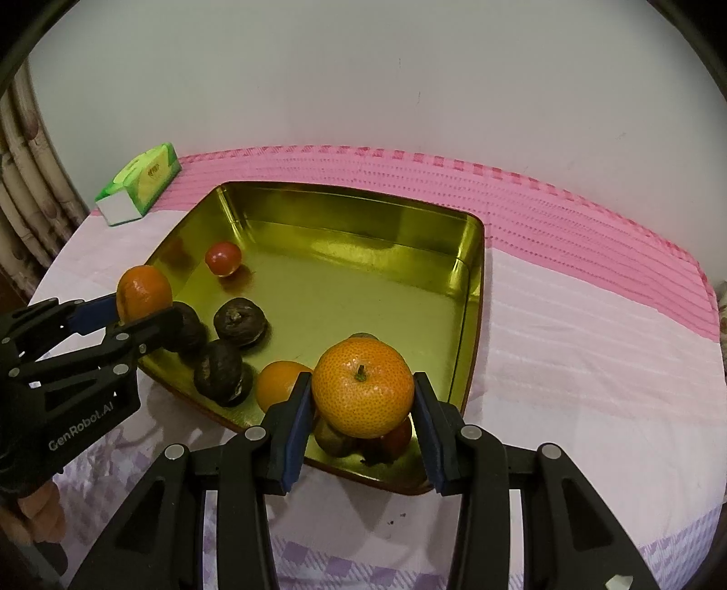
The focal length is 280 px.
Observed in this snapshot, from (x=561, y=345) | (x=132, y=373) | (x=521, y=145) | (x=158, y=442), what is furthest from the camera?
(x=521, y=145)

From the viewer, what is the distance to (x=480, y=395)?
0.158 metres

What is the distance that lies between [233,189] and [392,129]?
21.3 centimetres

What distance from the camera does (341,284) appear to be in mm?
213

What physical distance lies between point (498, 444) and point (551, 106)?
358 mm

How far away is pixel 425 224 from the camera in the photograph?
202 mm

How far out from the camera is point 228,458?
0.216 ft

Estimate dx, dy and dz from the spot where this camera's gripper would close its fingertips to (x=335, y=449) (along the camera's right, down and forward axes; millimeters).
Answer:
(-15, 38, 4)

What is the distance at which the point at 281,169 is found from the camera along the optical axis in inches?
12.62

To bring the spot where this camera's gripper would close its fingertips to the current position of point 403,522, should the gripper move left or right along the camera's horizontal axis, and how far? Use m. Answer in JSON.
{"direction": "right", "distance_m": 0.022}

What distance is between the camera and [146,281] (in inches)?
4.88

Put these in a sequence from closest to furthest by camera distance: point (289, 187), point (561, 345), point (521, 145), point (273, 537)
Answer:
point (273, 537)
point (561, 345)
point (289, 187)
point (521, 145)

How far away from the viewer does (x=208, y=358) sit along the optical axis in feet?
0.501

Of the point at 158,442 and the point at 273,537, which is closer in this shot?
the point at 273,537

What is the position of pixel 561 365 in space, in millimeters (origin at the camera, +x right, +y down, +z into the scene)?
(147, 42, 165)

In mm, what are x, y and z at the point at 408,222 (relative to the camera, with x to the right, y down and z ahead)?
(36, -66, 207)

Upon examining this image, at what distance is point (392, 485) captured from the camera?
0.095m

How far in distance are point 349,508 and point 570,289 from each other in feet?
0.803

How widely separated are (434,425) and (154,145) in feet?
2.145

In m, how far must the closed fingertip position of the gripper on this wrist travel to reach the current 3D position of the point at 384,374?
0.031

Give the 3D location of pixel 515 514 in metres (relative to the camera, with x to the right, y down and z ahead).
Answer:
(0.092, 0.124, 0.115)

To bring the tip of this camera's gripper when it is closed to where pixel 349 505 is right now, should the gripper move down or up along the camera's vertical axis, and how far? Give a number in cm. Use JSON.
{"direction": "down", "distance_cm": 7.5}

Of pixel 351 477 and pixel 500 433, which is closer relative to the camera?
pixel 351 477

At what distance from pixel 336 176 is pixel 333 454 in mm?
285

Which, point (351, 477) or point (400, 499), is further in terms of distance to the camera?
point (400, 499)

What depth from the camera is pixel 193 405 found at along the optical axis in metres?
0.121

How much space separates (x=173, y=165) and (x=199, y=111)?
0.335 feet
